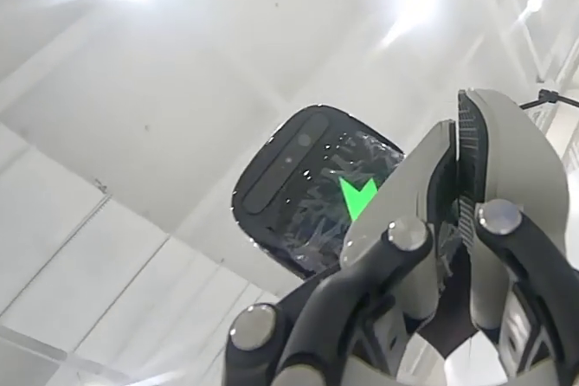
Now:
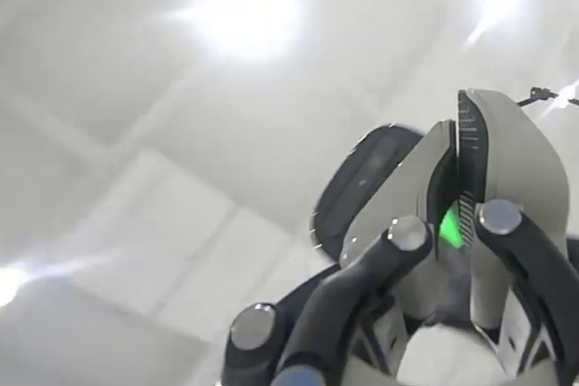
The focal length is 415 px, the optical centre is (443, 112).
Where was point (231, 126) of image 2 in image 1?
[112, 107]
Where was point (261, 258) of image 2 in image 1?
[138, 255]
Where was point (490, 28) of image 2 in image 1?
[406, 31]
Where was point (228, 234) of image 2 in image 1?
[99, 227]
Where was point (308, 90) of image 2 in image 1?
[206, 74]
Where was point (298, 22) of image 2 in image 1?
[200, 0]
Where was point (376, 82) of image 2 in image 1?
[283, 72]
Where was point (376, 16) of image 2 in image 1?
[288, 4]
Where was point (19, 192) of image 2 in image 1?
out of view
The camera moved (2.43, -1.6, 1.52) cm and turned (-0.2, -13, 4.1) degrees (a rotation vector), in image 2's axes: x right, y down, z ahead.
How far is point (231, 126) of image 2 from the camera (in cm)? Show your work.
In image 1: (112, 107)
Lens distortion: too large to triangulate
Estimated depth ≈ 337.4 cm
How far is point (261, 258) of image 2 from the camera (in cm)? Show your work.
In image 1: (138, 255)
Lens distortion: too large to triangulate
Estimated depth ≈ 348.5 cm
